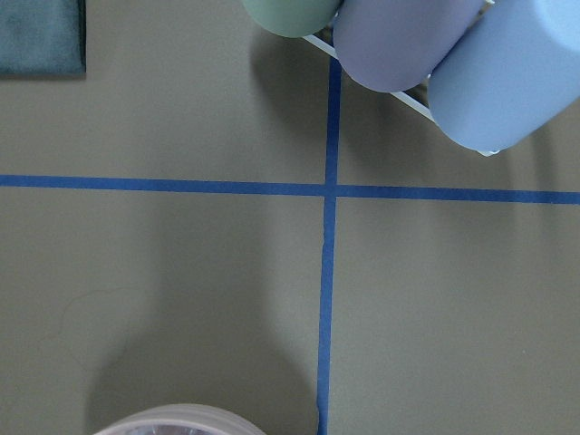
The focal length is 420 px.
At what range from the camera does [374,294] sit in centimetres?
35.0

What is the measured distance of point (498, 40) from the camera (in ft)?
0.700

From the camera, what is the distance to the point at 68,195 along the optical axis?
0.363 meters

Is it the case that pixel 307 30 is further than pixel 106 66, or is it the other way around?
pixel 106 66

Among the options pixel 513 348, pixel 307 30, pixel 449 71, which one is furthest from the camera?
pixel 513 348

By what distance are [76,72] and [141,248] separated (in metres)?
0.163

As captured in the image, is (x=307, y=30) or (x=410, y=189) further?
(x=410, y=189)

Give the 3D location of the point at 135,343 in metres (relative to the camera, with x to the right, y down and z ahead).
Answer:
(-0.134, 0.110, 0.360)

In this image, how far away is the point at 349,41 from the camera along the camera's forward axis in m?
0.266

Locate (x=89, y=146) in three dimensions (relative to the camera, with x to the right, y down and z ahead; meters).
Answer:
(-0.175, -0.060, 0.362)

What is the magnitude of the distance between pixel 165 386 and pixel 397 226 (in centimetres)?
23.9

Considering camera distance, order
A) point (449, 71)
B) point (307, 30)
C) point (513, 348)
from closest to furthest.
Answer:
point (449, 71) < point (307, 30) < point (513, 348)

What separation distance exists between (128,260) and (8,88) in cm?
18.5

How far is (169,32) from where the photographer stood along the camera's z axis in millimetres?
359

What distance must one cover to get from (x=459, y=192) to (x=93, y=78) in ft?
1.069

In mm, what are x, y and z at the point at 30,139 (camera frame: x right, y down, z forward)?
(-228, -67, 365)

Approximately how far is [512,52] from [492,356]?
0.809ft

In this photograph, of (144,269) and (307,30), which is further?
(144,269)

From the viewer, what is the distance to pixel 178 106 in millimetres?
359

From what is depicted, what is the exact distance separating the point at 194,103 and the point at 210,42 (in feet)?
0.178

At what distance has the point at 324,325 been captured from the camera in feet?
1.155

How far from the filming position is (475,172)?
34.6 cm

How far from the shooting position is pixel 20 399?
364 millimetres
